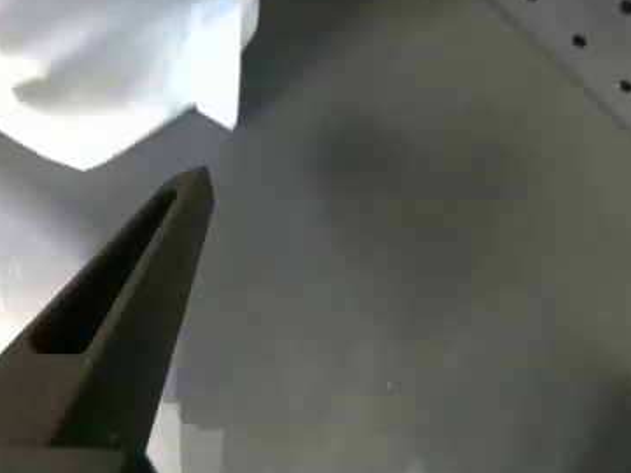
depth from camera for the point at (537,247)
18.7 cm

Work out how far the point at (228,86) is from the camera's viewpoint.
15.8 cm

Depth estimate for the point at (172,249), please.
10.7 cm

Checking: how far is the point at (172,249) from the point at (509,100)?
14.0 cm

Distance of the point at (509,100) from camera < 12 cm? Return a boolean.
False

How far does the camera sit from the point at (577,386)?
18.0 cm

